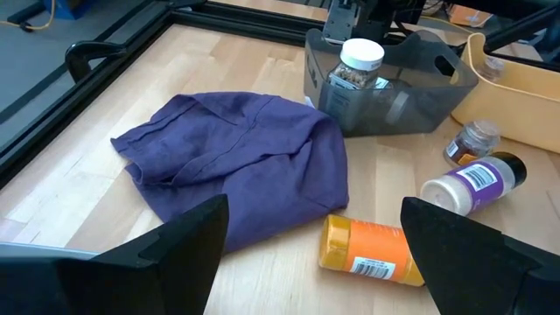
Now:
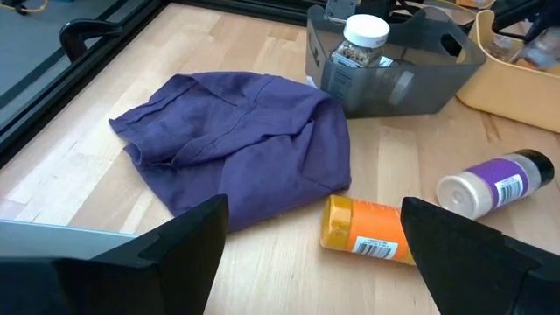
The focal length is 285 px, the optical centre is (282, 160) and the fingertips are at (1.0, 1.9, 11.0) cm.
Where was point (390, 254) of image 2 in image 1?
[388, 274]
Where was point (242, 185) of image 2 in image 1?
[241, 205]
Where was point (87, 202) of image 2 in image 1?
[87, 222]
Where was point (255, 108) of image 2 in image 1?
[255, 127]
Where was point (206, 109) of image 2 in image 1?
[206, 129]
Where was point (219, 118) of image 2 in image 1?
[219, 137]
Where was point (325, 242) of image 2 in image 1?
[324, 262]
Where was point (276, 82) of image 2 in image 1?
[274, 102]
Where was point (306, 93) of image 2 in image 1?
[305, 113]
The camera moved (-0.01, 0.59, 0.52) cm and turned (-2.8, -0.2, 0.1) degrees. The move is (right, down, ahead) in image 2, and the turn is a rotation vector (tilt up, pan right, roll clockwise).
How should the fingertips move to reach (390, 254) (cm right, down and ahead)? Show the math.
Match in image 1: (388, 274)
Lens distortion: small
With the camera's turn undone = (388, 274) rotated by (2.8, 0.2, -0.1) degrees = (387, 258)
Disparity in y = 258 - 254 = 4 px, too small to triangulate
Depth by eye ≈ 23.5 cm
Right of the camera = (x - centre x) · depth / focal length = (390 - 282) · 23.5 / 285 = 8.9 cm
Down from the camera = (y - centre y) · depth / focal length = (254 - 160) · 23.5 / 285 = 7.8 cm
From the fingertips = (right, down, depth) - fingertips = (8.9, 7.8, 23.5) - (1.0, 1.9, 11.0) = (7.9, 5.9, 12.5) cm
Between the fingers? no
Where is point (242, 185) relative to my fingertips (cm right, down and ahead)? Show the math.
Match in image 1: (241, 205)
Lens distortion: small
With the camera's turn undone = (241, 205) rotated by (2.8, 0.2, -0.1) degrees = (242, 191)
Disparity in y = 191 - 185 = 6 px, too small to triangulate
Depth by eye ≈ 26.1 cm
Right of the camera = (x - centre x) · depth / focal length = (242 - 282) · 26.1 / 285 = -3.7 cm
Down from the camera = (y - centre y) · depth / focal length = (185 - 160) · 26.1 / 285 = 2.3 cm
From the fingertips = (right, down, depth) - fingertips = (-3.7, 2.3, 26.1) - (1.0, 1.9, 11.0) = (-4.7, 0.4, 15.1) cm
Between the fingers? no
